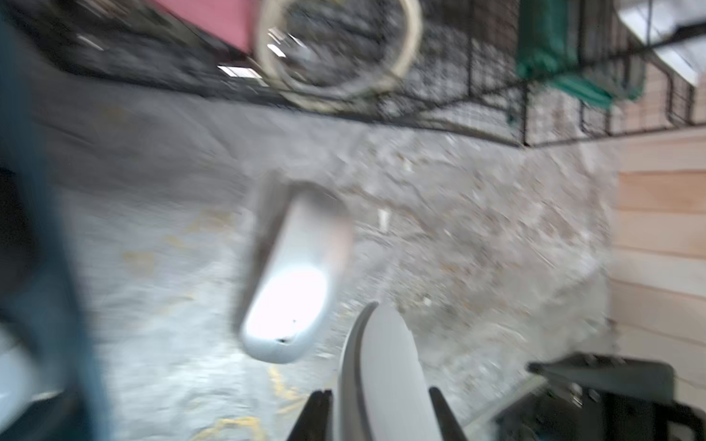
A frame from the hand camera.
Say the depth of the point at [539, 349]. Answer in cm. ~42.4 centimeters
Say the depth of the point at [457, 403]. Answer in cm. ~33.8 centimeters
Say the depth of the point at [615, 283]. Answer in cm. ~55.7 centimeters
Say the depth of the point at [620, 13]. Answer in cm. ~14.9 centimeters
